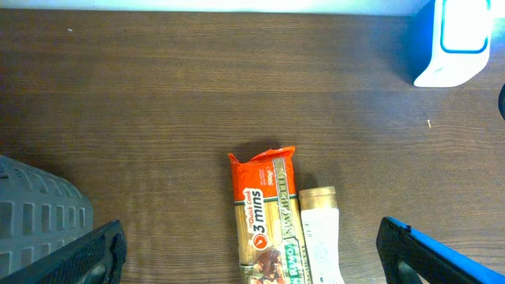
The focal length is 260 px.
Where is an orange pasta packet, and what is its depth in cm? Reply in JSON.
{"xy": [272, 252], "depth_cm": 31.2}
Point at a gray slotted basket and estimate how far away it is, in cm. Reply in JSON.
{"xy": [46, 209], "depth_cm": 23.1}
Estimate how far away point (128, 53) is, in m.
0.40
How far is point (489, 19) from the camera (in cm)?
37.2
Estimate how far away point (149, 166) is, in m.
0.36
